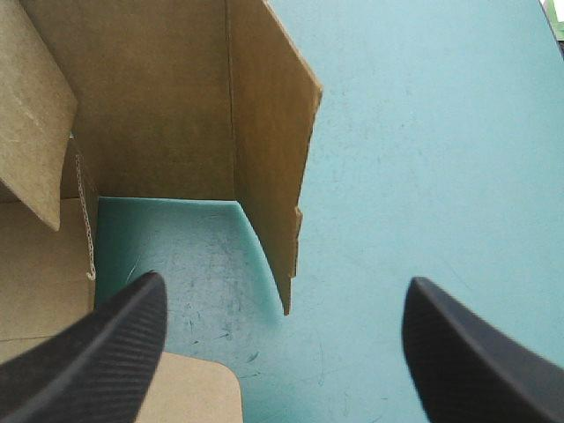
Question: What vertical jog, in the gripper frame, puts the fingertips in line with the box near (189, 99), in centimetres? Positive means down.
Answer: -3.5

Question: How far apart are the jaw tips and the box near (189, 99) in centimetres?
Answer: 15.9

